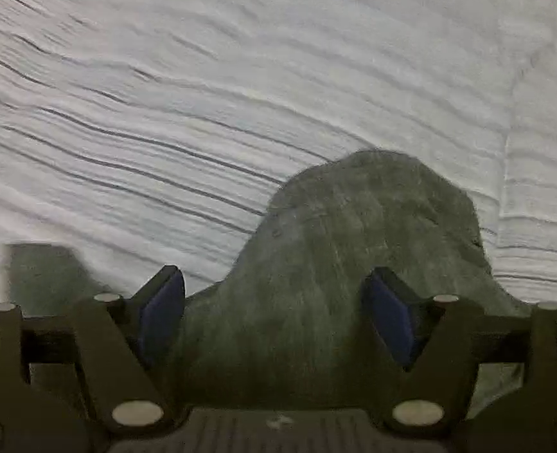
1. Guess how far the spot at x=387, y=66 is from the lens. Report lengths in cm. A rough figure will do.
Its depth is about 25 cm.
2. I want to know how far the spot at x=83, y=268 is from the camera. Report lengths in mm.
The depth is 169 mm.
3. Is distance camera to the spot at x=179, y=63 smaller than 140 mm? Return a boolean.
false
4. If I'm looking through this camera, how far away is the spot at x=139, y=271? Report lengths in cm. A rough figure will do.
Maybe 18 cm.
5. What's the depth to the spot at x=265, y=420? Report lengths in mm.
I'd estimate 65 mm.
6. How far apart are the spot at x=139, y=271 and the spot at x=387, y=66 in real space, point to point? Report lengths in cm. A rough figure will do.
Approximately 17 cm.
